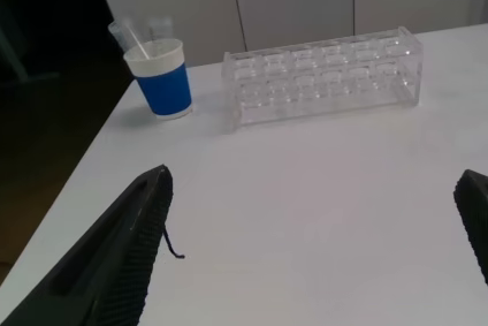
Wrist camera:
What is the real-world size of the blue paper cup at (159, 73) at its longest? No need to be exact.
It measures roughly 102mm.
Measured side to side, is the blue paper cup at (159, 73) larger than 30mm? Return a boolean.
true
